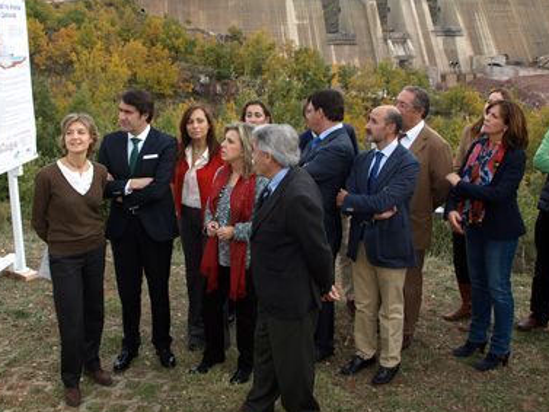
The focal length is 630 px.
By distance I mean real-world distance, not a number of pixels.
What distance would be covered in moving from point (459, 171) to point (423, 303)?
1.62m

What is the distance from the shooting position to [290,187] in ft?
10.4

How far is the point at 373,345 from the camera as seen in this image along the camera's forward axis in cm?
436

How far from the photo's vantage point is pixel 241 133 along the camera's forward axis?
12.3ft

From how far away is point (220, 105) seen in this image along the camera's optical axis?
27.8 m

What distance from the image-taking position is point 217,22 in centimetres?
4929

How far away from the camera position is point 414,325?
15.6 ft

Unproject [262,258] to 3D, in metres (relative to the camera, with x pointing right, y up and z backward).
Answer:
(-0.06, -0.27, -3.31)

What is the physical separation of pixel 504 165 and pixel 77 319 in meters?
2.85

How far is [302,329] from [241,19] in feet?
159

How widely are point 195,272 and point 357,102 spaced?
80.3 feet

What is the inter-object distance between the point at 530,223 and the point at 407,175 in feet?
22.6

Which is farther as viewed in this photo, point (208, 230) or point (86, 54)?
point (86, 54)

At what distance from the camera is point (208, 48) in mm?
29882

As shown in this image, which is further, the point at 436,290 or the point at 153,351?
the point at 436,290

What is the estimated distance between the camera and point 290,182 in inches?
125

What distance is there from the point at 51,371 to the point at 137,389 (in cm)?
69

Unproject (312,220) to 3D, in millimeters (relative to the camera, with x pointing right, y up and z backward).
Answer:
(186, -70, -3137)

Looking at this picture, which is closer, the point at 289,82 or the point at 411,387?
the point at 411,387

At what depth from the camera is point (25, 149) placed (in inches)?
243

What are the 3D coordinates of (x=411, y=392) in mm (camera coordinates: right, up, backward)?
(871, -1185, -4134)

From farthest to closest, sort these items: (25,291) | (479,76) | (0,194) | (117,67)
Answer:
(479,76) → (117,67) → (0,194) → (25,291)

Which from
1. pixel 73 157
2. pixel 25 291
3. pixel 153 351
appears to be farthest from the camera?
pixel 25 291
